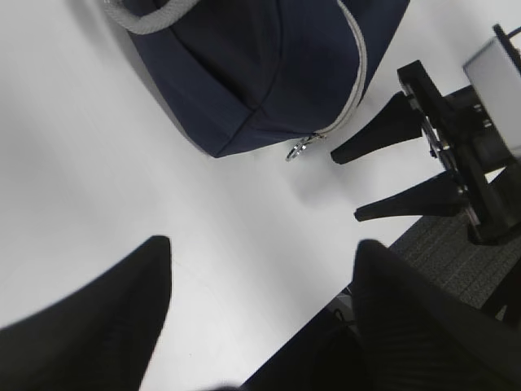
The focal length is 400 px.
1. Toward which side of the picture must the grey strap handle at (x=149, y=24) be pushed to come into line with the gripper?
right
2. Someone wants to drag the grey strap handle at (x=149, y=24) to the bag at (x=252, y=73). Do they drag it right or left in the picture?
right
